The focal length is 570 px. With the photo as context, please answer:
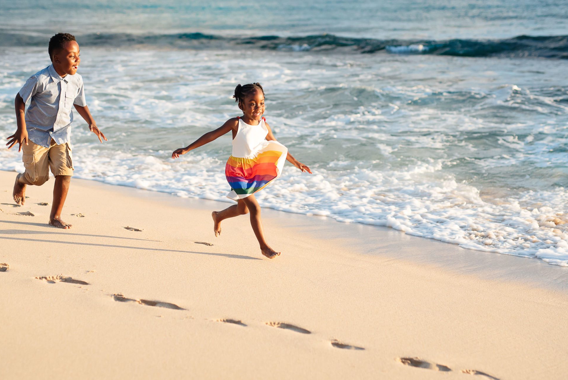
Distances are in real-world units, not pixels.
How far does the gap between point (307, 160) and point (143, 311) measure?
4.47 m

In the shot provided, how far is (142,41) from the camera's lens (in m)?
23.3

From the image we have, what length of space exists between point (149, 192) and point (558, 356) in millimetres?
4256

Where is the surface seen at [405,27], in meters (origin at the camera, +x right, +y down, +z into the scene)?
(5.89, -7.90, 27.47)

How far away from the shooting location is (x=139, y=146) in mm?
7780

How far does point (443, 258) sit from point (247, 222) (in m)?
1.66

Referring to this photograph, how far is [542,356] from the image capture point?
2.83 meters

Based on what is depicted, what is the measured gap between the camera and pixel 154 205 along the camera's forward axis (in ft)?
17.8

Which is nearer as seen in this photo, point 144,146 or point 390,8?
point 144,146

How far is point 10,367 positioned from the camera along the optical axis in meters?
2.39

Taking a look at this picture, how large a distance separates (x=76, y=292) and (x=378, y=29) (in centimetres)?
2530

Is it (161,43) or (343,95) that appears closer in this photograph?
(343,95)

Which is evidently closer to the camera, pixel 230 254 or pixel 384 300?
pixel 384 300

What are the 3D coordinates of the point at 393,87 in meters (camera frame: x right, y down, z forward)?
(2.36, -2.21, 12.23)

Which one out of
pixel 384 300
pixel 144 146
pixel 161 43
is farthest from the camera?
pixel 161 43

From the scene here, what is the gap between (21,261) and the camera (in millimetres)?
3590

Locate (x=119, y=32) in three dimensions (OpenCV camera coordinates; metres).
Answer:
(-7.73, -7.36, 26.46)

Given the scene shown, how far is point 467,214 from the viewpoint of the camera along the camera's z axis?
5.25m

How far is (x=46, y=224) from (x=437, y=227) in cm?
320

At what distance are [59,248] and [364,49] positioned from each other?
17.9 metres

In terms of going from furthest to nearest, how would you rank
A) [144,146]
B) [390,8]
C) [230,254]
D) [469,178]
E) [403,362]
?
[390,8], [144,146], [469,178], [230,254], [403,362]

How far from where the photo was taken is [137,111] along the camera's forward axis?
32.6 ft

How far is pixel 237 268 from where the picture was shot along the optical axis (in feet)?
12.3
